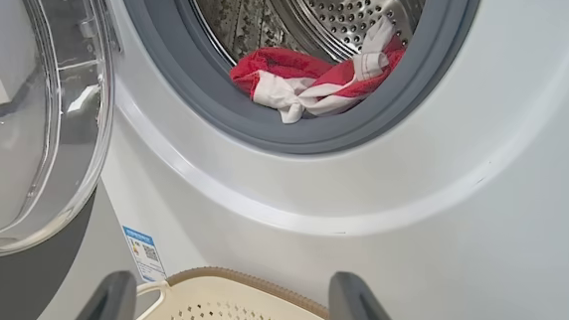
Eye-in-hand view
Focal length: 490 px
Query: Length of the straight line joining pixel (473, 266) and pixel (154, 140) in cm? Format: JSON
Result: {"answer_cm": 33.0}
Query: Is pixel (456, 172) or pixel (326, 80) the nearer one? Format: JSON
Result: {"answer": "pixel (456, 172)"}
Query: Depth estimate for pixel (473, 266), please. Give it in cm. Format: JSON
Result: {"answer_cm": 37.6}
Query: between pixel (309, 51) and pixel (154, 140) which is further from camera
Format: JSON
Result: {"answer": "pixel (309, 51)"}
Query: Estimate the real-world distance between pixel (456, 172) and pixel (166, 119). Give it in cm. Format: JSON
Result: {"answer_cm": 28.8}
